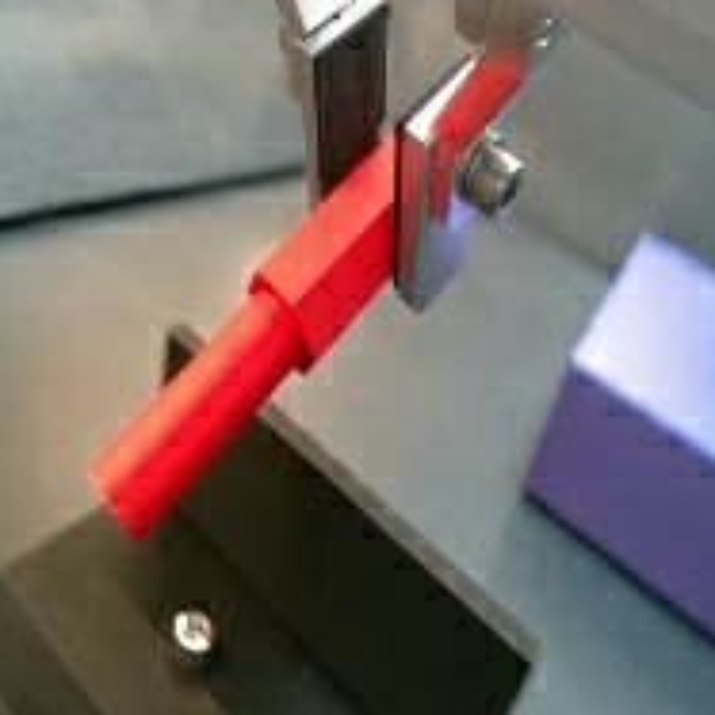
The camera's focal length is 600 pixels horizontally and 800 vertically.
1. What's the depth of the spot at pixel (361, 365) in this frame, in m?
Roughly 0.296m from the viewpoint.
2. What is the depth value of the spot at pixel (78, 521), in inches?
Somewhere near 6.8in.
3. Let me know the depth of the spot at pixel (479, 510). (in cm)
24.7cm.
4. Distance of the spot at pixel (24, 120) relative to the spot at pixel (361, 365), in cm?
Roughly 19.1cm in a straight line.
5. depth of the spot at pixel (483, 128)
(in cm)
The spot at pixel (483, 128) sits about 11.3cm away.
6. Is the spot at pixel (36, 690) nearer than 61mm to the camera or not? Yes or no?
No.
